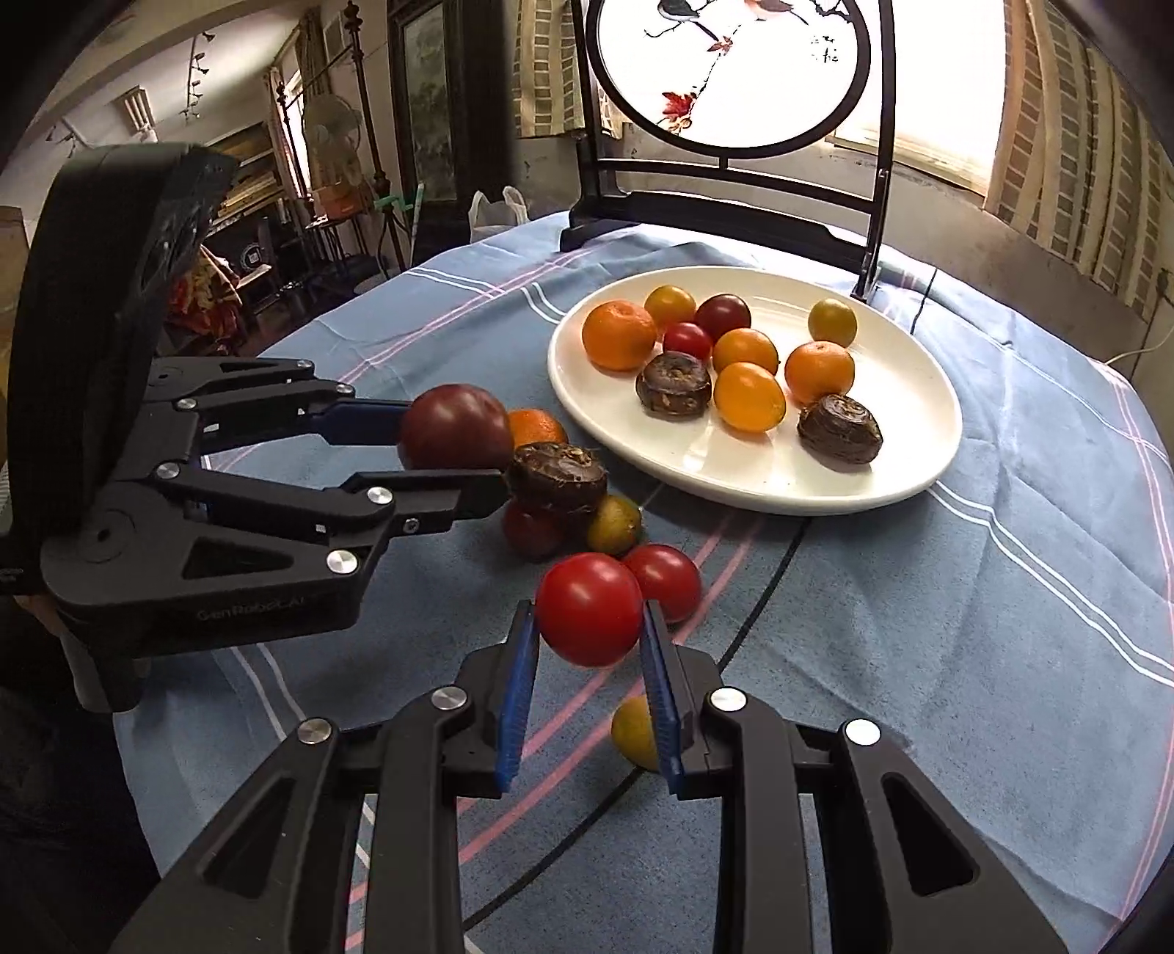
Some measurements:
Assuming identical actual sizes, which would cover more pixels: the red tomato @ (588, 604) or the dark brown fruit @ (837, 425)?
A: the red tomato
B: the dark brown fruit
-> A: the red tomato
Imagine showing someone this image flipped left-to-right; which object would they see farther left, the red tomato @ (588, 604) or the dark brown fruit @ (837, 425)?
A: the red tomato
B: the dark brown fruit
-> B: the dark brown fruit
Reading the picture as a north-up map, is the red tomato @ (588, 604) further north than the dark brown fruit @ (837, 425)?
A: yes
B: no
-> B: no
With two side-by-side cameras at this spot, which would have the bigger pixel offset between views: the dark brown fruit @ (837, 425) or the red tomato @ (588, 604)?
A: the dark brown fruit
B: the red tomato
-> B: the red tomato
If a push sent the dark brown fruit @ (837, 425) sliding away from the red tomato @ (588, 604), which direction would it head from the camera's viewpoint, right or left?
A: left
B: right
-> B: right
